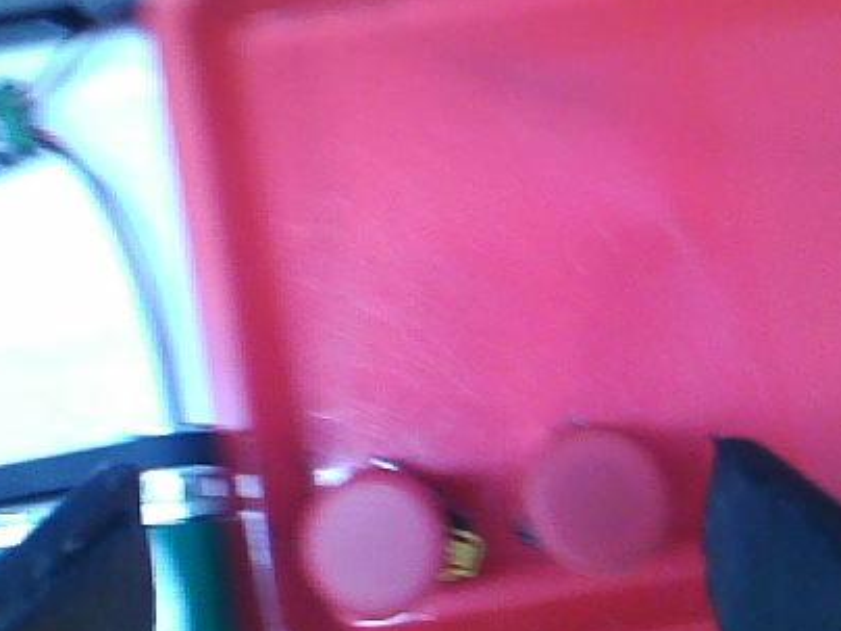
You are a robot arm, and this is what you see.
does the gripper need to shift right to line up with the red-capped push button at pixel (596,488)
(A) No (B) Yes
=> (B)
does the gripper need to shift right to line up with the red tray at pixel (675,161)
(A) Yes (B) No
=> (A)
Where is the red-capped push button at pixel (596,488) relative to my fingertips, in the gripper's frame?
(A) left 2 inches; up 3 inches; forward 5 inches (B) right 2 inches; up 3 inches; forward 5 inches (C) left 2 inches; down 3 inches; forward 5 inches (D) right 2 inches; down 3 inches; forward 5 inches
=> (D)
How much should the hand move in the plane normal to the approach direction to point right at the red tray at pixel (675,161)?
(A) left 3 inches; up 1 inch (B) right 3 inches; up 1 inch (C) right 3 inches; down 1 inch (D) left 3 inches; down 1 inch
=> (C)
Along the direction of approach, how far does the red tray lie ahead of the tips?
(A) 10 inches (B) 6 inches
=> (A)
